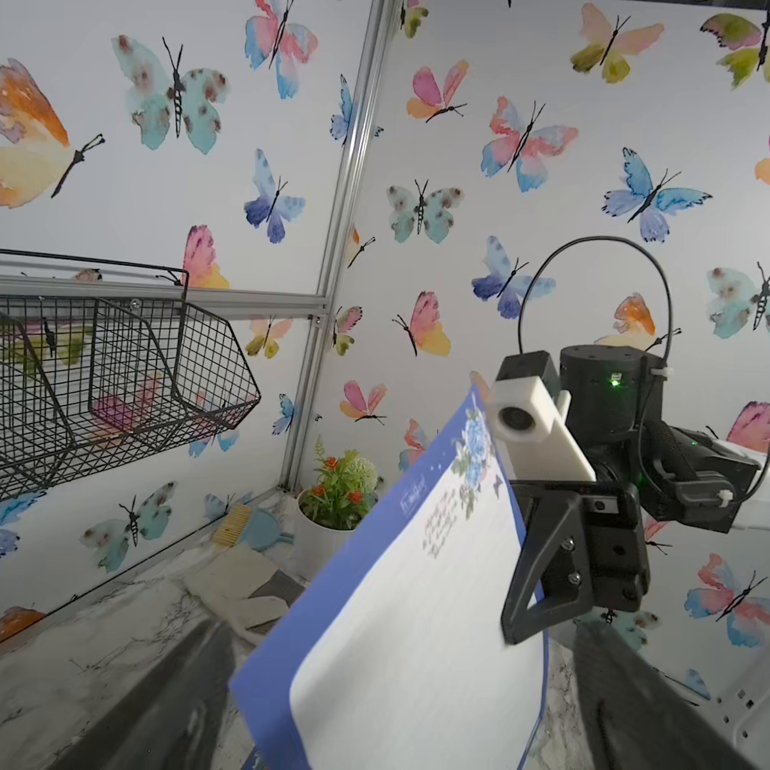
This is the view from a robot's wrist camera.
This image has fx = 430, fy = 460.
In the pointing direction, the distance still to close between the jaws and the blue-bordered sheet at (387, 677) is 14mm.
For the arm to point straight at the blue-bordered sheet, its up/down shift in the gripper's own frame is 37mm down.
